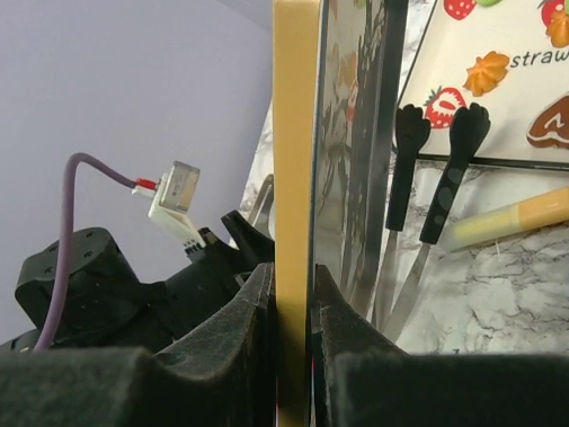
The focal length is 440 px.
What's the distance from my viewpoint to the surface at (427, 255)? [centimetres] The camera is 40.6 cm from the surface at (427, 255).
Of the strawberry tray @ (481, 24) and the lid @ (295, 79), which has the smaller depth? Closer: the lid
Does the surface at (554, 231) lie farther from the camera than the surface at (465, 69)? no
What's the distance to the surface at (150, 312) from the camera position? [centimetres] That's 35.2 cm.
Which of the surface at (194, 110) and the surface at (557, 79) is at the front, depth-wise? That's the surface at (557, 79).
Estimate how far from the lens the surface at (194, 171) is. [centimetres] The depth is 37.7 cm.
The lid @ (295, 79) and the surface at (465, 69): distance? [centimetres] Approximately 40.4 cm.
